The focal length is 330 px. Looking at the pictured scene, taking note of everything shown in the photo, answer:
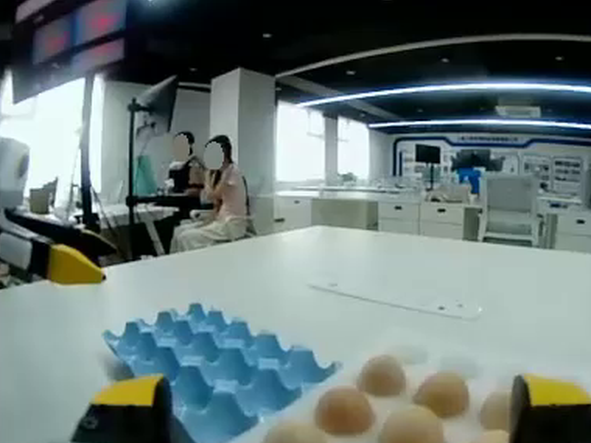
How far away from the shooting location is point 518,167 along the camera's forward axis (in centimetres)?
542.0

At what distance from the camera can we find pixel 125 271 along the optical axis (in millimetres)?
677

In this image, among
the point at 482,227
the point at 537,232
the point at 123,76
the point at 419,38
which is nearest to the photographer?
the point at 537,232

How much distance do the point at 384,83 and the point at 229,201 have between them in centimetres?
383.9

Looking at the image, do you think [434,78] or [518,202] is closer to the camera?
[518,202]

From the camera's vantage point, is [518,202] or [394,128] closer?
[518,202]

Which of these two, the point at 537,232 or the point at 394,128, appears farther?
the point at 394,128

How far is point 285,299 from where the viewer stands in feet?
1.692

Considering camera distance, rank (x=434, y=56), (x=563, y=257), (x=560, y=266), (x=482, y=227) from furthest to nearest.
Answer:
(x=434, y=56) > (x=482, y=227) > (x=563, y=257) > (x=560, y=266)

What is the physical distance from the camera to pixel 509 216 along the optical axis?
2074mm

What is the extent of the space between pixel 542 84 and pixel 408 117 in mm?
2773

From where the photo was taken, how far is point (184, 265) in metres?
0.737

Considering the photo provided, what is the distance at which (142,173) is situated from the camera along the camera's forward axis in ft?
6.033

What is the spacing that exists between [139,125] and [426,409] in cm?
220.5

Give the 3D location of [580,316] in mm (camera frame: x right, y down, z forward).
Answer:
(417, 142, 330)

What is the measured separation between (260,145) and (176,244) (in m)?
2.741

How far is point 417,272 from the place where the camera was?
630mm

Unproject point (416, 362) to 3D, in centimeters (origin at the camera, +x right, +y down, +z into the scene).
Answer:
(10.4, 12.7, 25.7)

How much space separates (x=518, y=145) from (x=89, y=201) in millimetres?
6932

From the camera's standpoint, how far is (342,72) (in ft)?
15.284

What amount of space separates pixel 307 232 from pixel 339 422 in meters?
0.972

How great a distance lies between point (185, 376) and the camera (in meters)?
0.246

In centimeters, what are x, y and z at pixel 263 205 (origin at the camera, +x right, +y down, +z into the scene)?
(-38.4, -18.6, 390.3)
